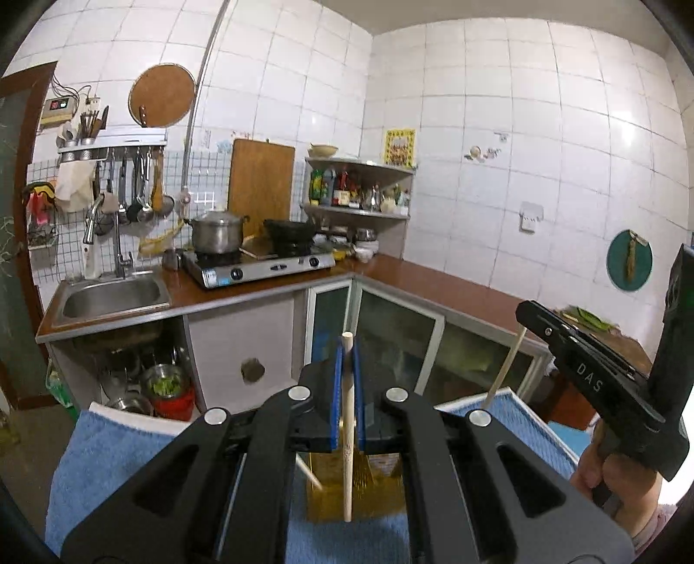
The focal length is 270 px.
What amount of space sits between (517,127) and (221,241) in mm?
1720

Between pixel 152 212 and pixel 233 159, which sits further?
pixel 233 159

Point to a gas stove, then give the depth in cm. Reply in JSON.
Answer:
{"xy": [260, 264], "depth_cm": 108.5}

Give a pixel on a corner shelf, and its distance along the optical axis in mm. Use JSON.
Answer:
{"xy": [359, 186], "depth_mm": 1779}

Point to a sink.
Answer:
[108,295]

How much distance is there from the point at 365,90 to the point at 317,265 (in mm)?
1602

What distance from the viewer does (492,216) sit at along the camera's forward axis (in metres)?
1.408

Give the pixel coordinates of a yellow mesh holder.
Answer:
(358, 490)

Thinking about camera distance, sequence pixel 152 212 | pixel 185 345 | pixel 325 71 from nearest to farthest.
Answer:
pixel 185 345
pixel 152 212
pixel 325 71

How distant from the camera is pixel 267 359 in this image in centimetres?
125.2

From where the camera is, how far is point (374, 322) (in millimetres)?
1444

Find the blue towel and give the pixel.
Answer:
(103,460)

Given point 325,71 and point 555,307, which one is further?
point 325,71

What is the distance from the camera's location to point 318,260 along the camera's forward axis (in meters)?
1.329

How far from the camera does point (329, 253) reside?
1.408 m

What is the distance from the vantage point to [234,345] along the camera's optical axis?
1.079m

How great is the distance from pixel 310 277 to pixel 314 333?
31.3 centimetres

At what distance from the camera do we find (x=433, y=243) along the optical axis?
5.611ft

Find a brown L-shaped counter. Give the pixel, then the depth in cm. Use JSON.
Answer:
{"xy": [433, 282], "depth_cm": 144.3}

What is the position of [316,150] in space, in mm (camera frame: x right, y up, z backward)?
(-196, 820, -1607)

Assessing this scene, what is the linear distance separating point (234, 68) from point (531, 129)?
1.749 metres

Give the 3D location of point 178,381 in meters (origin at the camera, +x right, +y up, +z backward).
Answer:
(-0.764, -0.476, -0.981)

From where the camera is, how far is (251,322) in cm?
112.0
